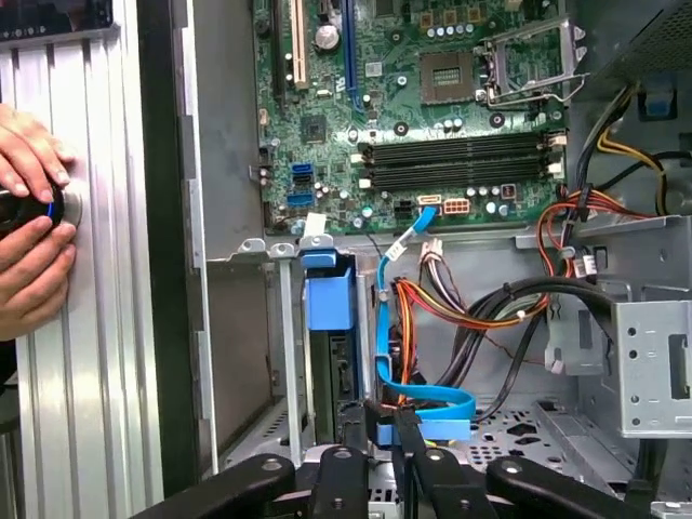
- Can you measure the motherboard located at (433, 142) to the disk located at (327, 303)?
- roughly 187mm
- How far is it from the point at (447, 455) over to the point at (554, 430)?
- roughly 213mm
- Depth estimate for the disk located at (327, 303), please.
- roughly 214mm
- how far away is the point at (651, 96) from the point at (650, 87)
- roughly 12mm
- Kindly provide the distance between the point at (243, 289) and the point at (96, 80).
- roughly 267mm
- Hey, which is nearer the camera, the point at (554, 430) or the motherboard located at (433, 142)?
- the point at (554, 430)
